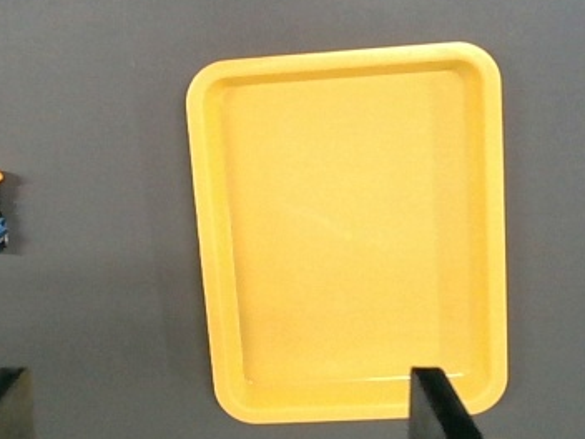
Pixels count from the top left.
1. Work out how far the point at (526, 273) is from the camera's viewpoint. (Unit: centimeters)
About 60.6 centimeters.
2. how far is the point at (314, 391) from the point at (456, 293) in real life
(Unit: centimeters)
About 16.1 centimeters.
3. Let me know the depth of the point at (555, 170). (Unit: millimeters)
About 583 millimeters.
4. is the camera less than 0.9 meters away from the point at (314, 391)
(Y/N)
Y.
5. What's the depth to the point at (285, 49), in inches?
About 22.0 inches.
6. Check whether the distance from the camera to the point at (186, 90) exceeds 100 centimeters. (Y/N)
N.
